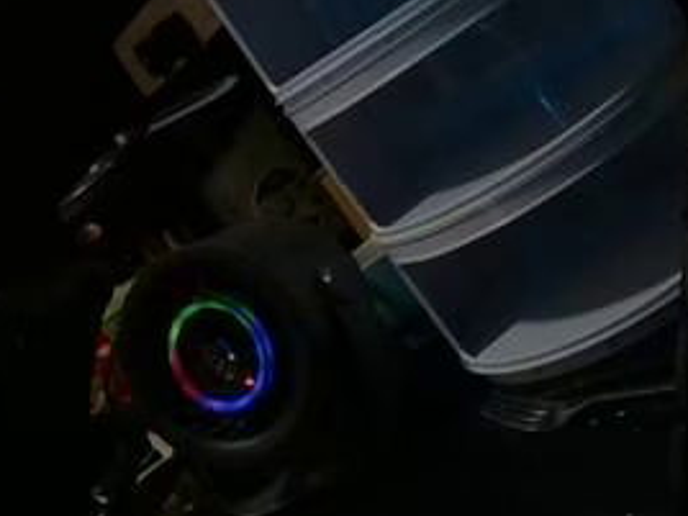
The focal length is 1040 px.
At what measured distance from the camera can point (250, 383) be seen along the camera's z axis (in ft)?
2.111

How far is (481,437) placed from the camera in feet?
1.909

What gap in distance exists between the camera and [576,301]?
59.2 cm

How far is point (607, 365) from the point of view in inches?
21.79

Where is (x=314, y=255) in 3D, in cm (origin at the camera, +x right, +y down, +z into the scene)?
(-1.8, -0.3, 65.2)

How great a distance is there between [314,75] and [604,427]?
0.238m

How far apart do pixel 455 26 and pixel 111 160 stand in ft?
1.209

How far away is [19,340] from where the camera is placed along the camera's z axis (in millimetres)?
85

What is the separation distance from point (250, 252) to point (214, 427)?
0.379ft

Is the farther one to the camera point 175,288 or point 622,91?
point 175,288

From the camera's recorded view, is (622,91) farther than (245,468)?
No

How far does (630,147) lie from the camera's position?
0.541 meters

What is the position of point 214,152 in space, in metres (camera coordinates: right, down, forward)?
(-0.104, -0.086, 0.827)

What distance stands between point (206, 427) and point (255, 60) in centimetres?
23.3

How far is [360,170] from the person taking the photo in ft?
1.958

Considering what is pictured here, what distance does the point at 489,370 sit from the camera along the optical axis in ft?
2.041

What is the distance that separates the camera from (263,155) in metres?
0.828

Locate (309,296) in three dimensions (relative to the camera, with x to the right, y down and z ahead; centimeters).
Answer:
(-2.1, 2.2, 62.6)

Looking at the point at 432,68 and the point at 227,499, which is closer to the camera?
the point at 432,68

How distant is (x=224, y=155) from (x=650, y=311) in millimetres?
394

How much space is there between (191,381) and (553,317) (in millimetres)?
228
